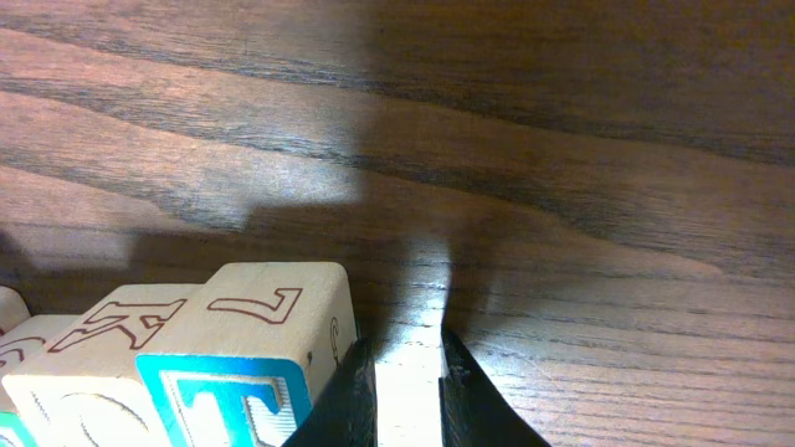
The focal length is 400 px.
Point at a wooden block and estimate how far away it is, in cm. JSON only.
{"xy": [239, 365], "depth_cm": 6.8}
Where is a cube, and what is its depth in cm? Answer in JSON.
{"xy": [22, 340], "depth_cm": 9.8}
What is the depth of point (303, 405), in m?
0.071
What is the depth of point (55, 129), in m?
0.085
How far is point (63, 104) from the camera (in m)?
0.082
